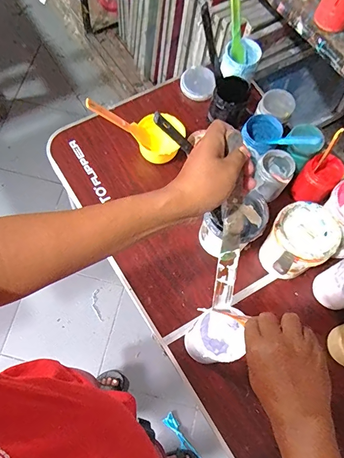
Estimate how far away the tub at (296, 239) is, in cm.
75.1
